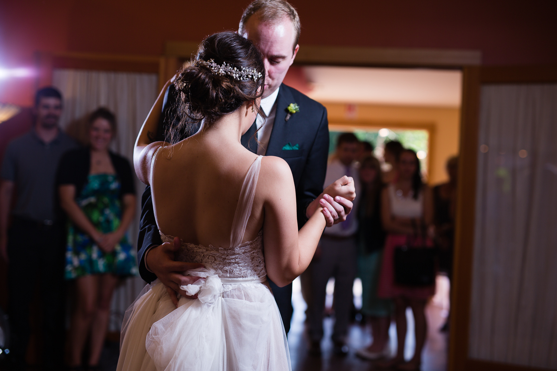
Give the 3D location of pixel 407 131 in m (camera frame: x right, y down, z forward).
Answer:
(2.92, -1.22, 9.96)

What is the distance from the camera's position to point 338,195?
1182mm

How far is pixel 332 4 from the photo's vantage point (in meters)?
3.25

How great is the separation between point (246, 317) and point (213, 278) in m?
0.13

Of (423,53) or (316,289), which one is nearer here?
(423,53)

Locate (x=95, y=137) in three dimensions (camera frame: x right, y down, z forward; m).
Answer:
(-1.32, -0.35, 3.18)

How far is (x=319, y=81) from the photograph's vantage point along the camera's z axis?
727cm

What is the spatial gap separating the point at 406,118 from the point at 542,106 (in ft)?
21.1

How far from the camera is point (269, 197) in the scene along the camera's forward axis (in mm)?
1033

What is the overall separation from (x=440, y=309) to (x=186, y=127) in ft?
18.1

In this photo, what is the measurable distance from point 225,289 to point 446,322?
4.47m

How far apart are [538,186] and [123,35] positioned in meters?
3.29

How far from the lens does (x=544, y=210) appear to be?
3256mm

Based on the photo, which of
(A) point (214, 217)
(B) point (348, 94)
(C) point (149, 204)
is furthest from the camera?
(B) point (348, 94)

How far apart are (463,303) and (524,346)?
55 cm

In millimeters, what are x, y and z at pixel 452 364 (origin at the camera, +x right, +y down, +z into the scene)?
(1322, 1356, 3334)

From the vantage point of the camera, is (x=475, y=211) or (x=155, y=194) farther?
(x=475, y=211)

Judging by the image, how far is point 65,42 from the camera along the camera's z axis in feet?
10.8

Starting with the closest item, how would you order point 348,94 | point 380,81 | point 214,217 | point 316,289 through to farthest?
point 214,217
point 316,289
point 380,81
point 348,94

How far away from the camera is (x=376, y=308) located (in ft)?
12.8

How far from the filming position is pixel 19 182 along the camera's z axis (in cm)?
312

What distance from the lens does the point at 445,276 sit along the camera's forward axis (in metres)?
7.94

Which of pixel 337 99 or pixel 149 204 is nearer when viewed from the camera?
pixel 149 204
